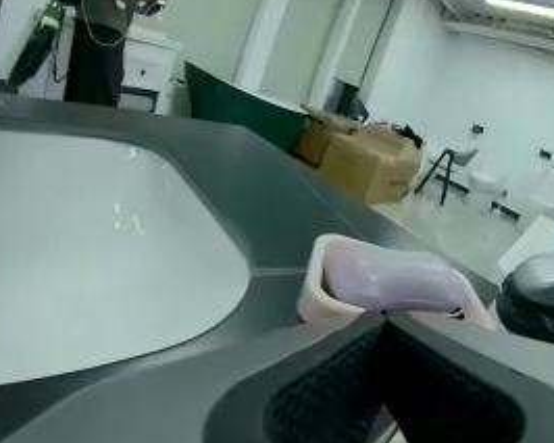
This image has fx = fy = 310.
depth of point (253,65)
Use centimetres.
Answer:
around 305.3 cm
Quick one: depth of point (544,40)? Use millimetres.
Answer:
around 2641 mm
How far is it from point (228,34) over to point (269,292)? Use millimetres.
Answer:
around 3278 mm
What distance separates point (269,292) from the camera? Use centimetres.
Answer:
around 21.9 cm
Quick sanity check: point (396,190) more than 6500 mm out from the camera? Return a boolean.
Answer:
false
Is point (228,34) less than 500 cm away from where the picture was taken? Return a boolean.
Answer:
true
